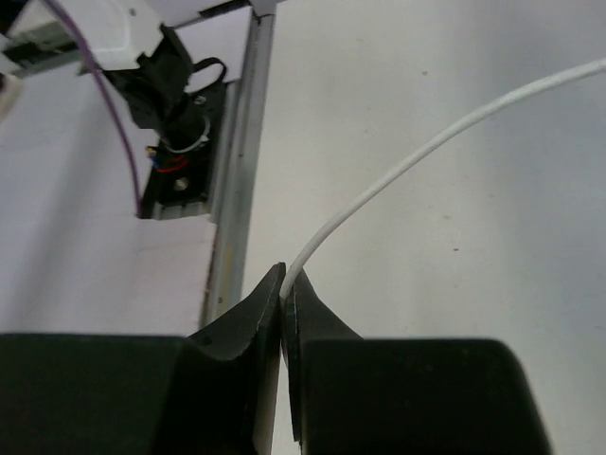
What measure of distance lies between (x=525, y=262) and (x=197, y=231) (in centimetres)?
33.2

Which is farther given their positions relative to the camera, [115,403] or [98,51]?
[98,51]

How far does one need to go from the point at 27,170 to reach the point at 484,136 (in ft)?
2.276

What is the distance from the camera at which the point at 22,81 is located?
79.7 centimetres

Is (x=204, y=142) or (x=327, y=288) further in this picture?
(x=204, y=142)

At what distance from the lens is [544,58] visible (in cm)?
39.4

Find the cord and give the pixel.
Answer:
(430, 149)

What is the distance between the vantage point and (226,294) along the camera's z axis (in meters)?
0.385

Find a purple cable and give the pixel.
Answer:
(112, 106)

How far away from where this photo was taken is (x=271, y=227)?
0.400 m

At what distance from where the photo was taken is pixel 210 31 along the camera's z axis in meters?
0.639

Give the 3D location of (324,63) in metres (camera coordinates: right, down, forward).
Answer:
(0.029, -0.231, 0.505)

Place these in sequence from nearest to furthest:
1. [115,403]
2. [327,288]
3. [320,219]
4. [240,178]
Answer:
[115,403], [327,288], [320,219], [240,178]

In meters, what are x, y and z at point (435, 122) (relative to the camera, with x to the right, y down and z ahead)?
(0.142, -0.119, 0.399)

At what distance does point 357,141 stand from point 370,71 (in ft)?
0.379

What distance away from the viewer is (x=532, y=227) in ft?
1.028

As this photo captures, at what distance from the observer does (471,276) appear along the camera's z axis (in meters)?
0.311

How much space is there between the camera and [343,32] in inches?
20.69

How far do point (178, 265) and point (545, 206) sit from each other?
0.369 m
